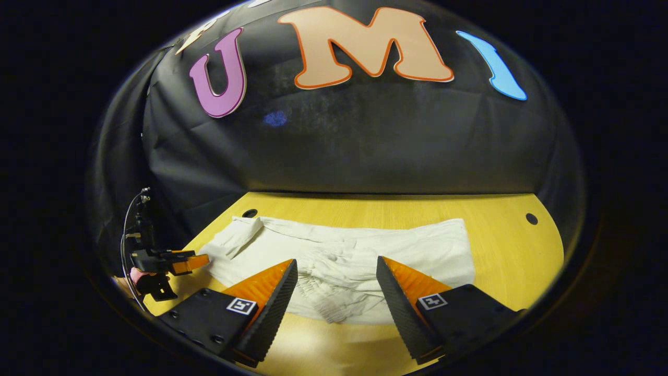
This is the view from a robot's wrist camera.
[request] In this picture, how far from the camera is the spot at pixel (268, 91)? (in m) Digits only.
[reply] 0.289
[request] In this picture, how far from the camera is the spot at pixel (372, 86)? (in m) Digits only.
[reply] 0.258
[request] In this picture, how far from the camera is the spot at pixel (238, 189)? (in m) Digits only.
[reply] 0.544
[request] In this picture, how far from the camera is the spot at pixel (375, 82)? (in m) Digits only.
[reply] 0.249
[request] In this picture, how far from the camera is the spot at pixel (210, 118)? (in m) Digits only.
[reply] 0.344
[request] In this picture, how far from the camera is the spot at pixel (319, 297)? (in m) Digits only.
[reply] 0.204
